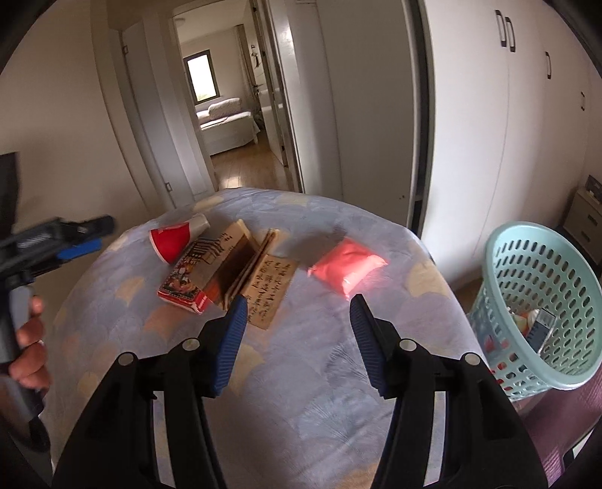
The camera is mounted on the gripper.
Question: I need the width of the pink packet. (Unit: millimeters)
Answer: 51

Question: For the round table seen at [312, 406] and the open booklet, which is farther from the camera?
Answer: open booklet

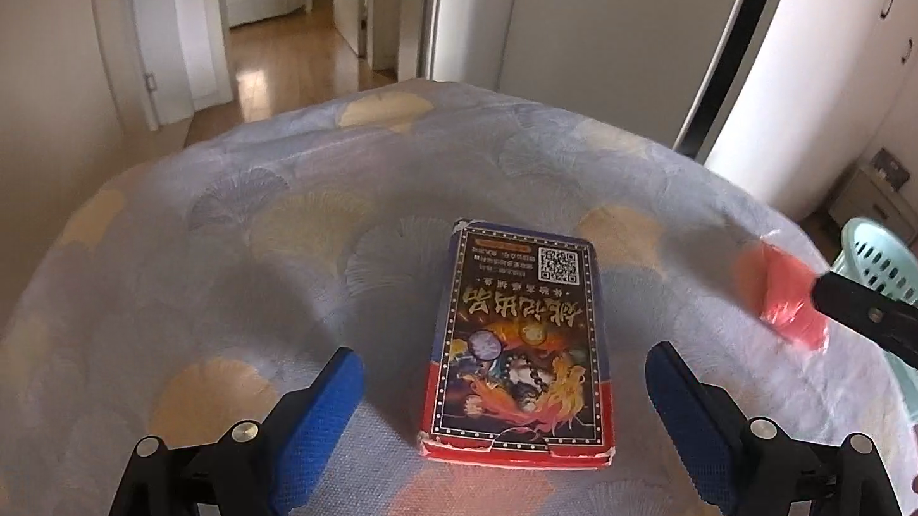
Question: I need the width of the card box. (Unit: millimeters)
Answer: 55

